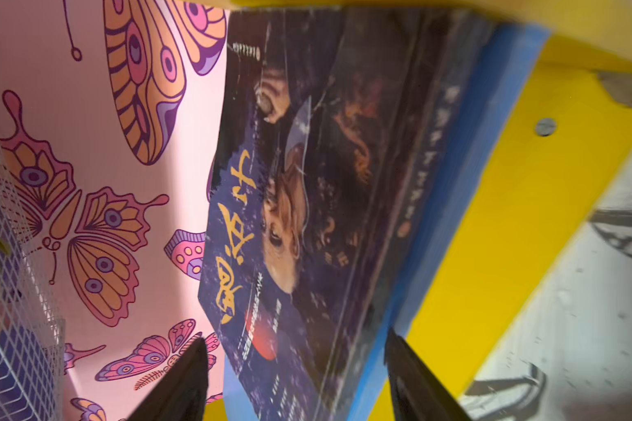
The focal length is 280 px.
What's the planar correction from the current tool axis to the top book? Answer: 1.7 centimetres to the right, then 7.8 centimetres up
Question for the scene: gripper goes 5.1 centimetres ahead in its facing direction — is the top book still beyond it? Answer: nope
